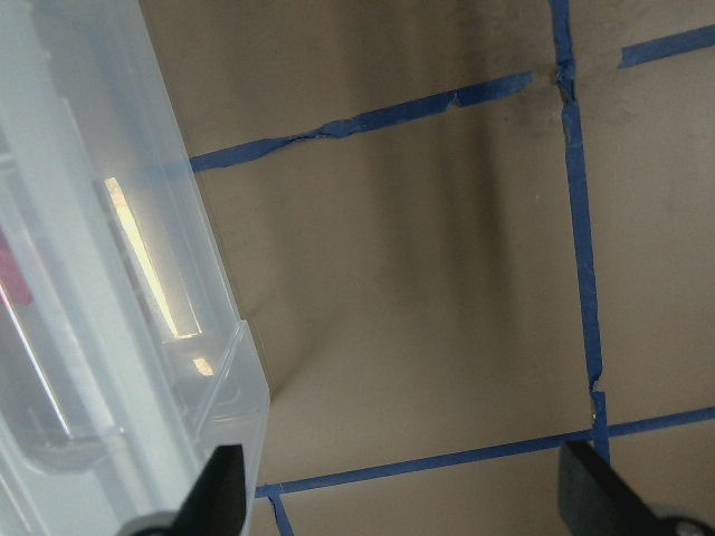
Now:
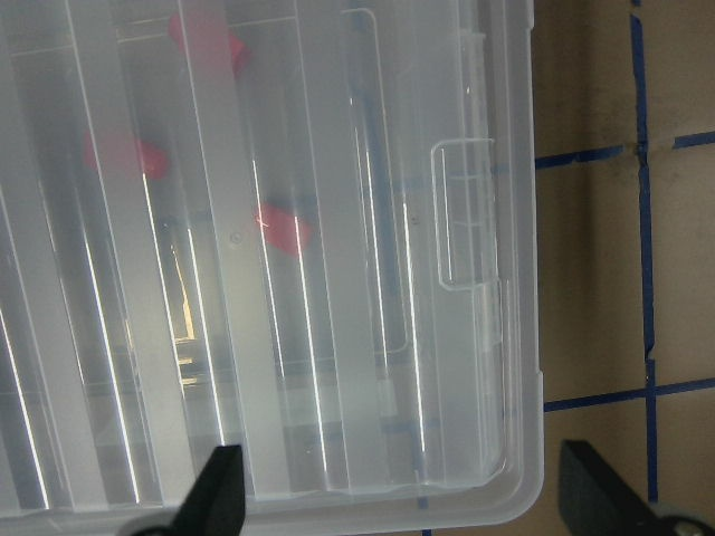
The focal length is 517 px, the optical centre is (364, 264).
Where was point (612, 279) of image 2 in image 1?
[531, 285]
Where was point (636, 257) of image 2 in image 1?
[566, 249]
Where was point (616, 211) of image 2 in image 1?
[528, 181]
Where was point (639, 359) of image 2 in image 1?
[581, 391]
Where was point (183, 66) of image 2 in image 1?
out of view
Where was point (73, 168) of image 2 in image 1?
out of view
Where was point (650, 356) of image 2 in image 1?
[598, 387]
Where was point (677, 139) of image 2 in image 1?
[626, 50]
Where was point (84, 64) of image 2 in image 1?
out of view
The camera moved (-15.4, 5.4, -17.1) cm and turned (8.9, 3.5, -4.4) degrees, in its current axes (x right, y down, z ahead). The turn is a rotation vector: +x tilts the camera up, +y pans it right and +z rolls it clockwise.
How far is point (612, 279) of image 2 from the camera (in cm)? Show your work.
In image 1: (531, 285)
Lens distortion: small
With the camera's turn undone = (531, 285) rotated by (-8.9, -3.5, 4.4) degrees = (495, 377)
Disparity in x = 495 - 612 = -117 px
Pixels from centre = 495 - 364 = 131 px
Depth = (focal length * move right - pixels from centre * move ahead) / disparity = (517 * (-15.4) - 131 * (-17.1)) / (-117) = (-7961.8 - (-2240.1)) / (-117) = -5721.7 / (-117) = 48.9 cm
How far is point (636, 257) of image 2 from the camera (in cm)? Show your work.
In image 1: (566, 249)
Lens distortion: small
With the camera's turn undone = (566, 249) rotated by (-8.9, -3.5, 4.4) degrees = (530, 343)
Disparity in x = 530 - 636 = -106 px
Pixels from centre = 530 - 364 = 166 px
Depth = (focal length * move right - pixels from centre * move ahead) / disparity = (517 * (-15.4) - 166 * (-17.1)) / (-106) = (-7961.8 - (-2838.6)) / (-106) = -5123.2 / (-106) = 48.3 cm
